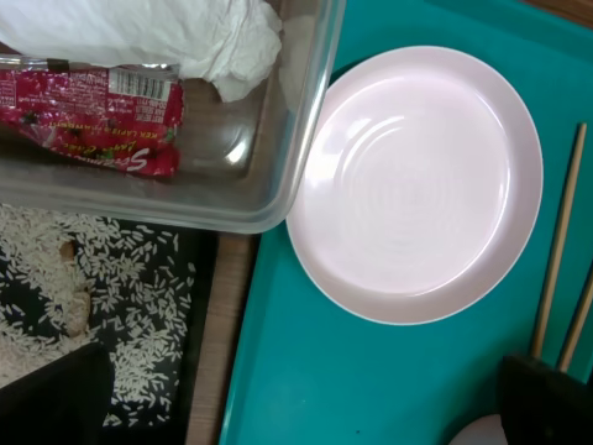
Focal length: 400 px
Question: How much space is there between your fingertips and the red wrapper seen at (98,113) (cm)? A rough figure will do. Number only.
Answer: 20

